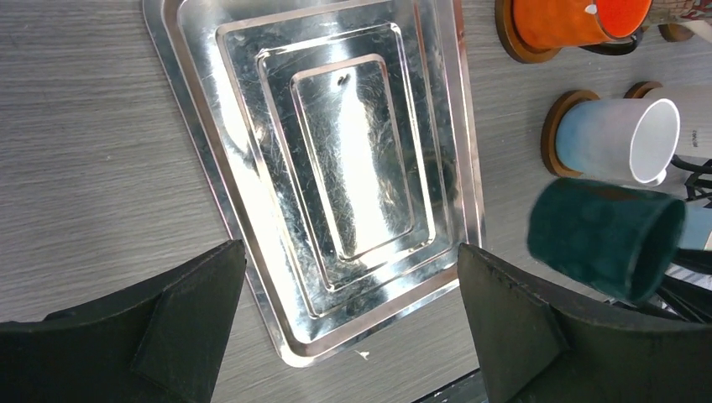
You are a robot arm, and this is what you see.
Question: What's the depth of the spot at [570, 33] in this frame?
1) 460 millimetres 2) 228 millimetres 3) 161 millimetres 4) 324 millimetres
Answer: 4

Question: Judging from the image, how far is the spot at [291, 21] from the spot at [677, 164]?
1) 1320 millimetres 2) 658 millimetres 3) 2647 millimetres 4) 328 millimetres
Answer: 2

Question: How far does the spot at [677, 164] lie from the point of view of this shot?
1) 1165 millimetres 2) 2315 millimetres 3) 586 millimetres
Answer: 3

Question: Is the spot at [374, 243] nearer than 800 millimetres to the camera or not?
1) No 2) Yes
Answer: 2

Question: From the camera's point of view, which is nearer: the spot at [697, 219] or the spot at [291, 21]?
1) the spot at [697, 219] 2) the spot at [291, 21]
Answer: 2

